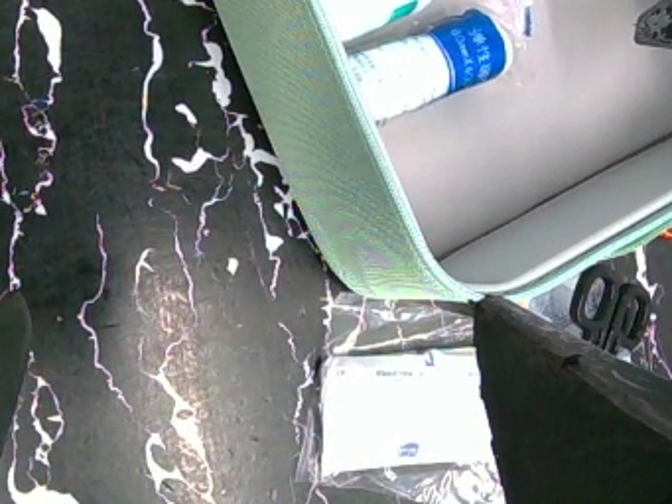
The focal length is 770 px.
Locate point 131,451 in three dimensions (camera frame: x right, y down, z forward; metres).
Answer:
(-0.084, 0.082, 0.312)

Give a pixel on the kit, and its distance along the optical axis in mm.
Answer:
[292, 28], 274 mm

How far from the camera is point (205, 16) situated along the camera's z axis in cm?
32.7

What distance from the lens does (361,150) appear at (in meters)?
0.27

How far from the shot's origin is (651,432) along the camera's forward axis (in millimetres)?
88

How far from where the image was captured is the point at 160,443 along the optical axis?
0.32 m

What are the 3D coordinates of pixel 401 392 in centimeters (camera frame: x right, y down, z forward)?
(2.8, 6.3, 35.3)

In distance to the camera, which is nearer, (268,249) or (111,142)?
(111,142)

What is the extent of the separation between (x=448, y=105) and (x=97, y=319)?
18.7 cm

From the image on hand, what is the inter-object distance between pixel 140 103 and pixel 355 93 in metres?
0.10

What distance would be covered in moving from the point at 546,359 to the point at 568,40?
1.039 ft

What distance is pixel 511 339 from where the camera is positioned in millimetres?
132

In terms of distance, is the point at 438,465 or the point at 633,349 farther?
the point at 633,349

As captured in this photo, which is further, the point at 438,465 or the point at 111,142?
the point at 438,465

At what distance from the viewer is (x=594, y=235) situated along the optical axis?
0.30m

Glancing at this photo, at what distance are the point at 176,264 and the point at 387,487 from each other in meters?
0.14

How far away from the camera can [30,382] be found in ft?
0.97

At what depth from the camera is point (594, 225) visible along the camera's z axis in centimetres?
31.9
